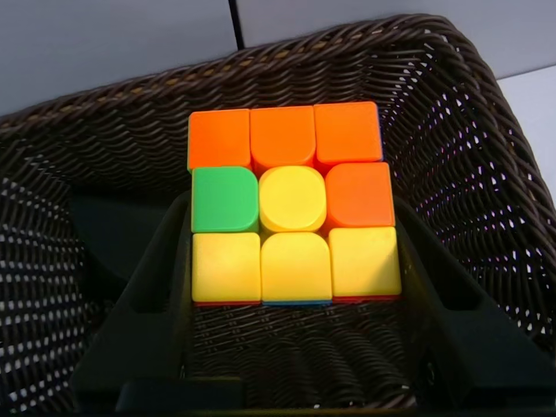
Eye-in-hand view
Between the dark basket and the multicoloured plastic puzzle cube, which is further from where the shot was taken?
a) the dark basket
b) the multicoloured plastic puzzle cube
a
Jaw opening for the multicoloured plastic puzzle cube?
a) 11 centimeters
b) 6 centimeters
b
